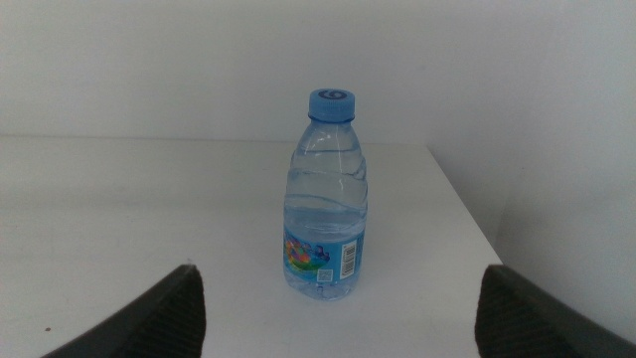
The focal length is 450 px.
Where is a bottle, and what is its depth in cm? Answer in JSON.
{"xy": [325, 195], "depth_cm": 32.5}
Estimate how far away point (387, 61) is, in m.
0.587
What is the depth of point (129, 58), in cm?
56.9
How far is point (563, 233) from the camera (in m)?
0.542
